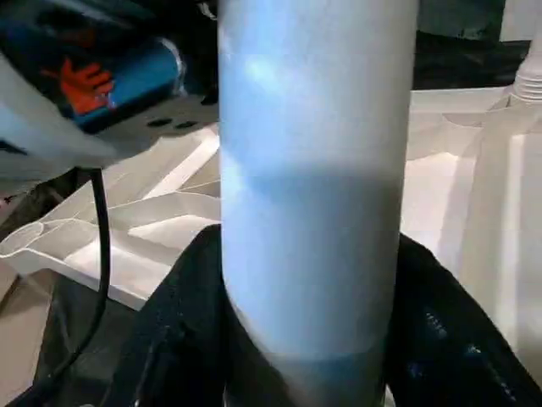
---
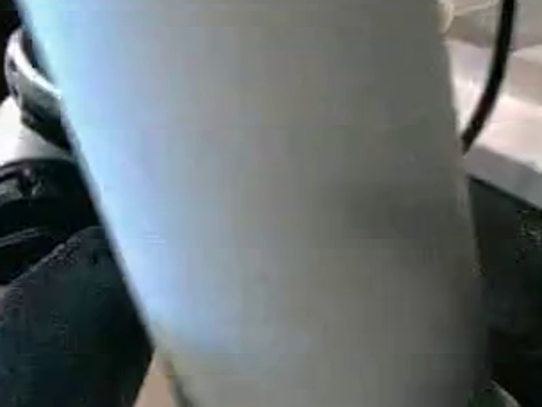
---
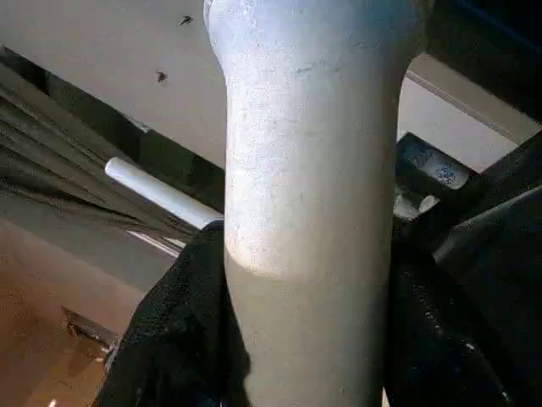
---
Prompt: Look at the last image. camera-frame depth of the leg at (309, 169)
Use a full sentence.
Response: Looking through the camera, the leg at (309, 169) is about 71 mm away.

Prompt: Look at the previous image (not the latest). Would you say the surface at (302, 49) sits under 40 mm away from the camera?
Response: Nope.

